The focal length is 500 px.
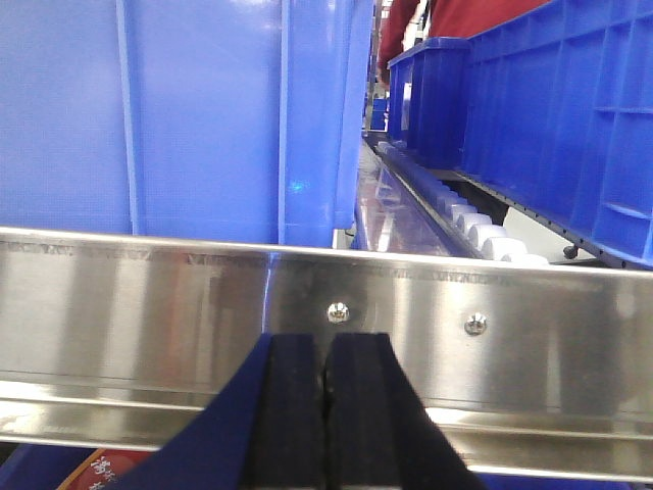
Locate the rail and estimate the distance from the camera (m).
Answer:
[153,307], 0.227 m

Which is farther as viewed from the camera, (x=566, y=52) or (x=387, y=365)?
(x=566, y=52)

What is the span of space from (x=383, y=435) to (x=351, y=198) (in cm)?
17.5

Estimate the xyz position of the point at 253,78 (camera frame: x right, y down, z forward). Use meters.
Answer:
(-0.027, -0.064, 0.223)

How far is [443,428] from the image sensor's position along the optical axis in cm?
23.6

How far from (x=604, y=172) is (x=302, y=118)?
8.11 inches

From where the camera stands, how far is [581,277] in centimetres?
22.1

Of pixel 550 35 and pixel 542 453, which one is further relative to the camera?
pixel 550 35

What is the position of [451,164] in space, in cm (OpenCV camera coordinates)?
(17.8, -7.4, 64.9)

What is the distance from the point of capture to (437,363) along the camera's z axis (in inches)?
8.84

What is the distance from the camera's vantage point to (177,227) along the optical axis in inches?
9.52

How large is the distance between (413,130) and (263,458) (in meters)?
0.724

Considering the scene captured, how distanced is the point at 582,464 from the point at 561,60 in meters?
0.282

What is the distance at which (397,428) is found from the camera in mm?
80

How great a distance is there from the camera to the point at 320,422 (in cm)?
8.3

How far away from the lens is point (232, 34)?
217 mm

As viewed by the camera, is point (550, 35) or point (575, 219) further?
point (550, 35)

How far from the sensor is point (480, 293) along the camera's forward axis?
0.722 ft
